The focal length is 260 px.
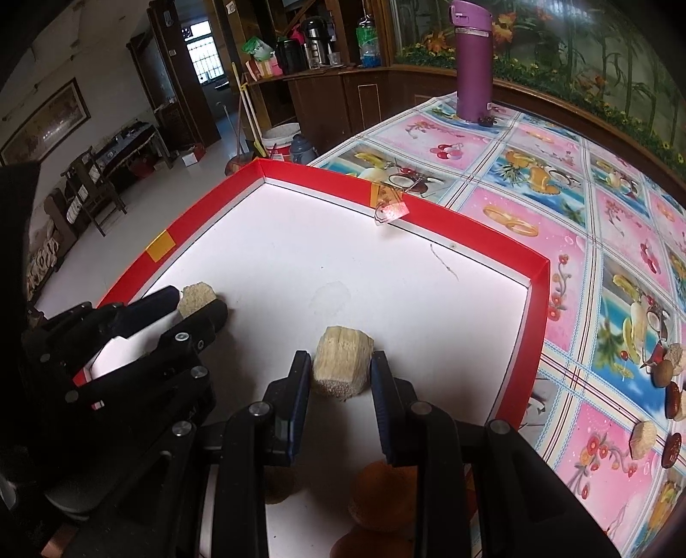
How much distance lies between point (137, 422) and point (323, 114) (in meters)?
1.592

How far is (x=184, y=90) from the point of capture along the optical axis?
6.857 feet

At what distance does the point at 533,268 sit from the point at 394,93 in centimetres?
137.2

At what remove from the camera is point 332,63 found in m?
1.112

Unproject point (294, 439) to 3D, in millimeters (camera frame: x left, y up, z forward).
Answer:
(14, -45, 69)

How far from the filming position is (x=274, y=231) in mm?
200

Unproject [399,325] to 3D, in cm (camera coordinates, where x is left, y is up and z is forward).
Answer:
(-3.3, -1.9, 14.4)

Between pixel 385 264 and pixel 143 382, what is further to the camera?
pixel 385 264

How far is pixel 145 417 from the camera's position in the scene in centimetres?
6.5

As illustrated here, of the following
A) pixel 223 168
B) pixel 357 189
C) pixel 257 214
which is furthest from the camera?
pixel 223 168

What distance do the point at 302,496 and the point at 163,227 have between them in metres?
2.212

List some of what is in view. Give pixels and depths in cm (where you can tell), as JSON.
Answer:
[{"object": "worktop", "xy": [558, 180]}, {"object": "ridged tan chunk", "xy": [342, 365], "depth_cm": 10.6}]

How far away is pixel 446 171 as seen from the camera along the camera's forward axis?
24.0 cm

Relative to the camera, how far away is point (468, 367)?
12.5 cm

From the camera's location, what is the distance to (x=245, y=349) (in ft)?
0.472

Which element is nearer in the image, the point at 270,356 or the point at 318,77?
the point at 270,356

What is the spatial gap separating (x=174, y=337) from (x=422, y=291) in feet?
0.455

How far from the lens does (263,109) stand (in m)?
1.569
